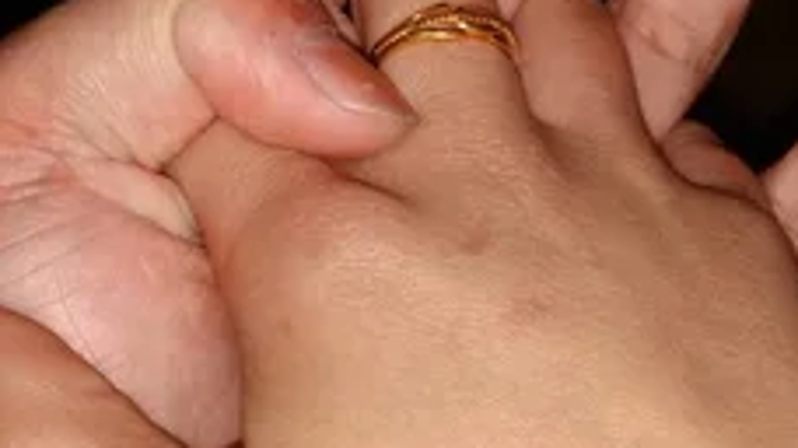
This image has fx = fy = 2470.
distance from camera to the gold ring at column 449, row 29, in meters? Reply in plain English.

The estimated depth of the gold ring at column 449, row 29 from the camera is 0.331m.

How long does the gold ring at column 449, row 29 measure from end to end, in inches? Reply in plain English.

The longest visible dimension of the gold ring at column 449, row 29 is 0.7in.

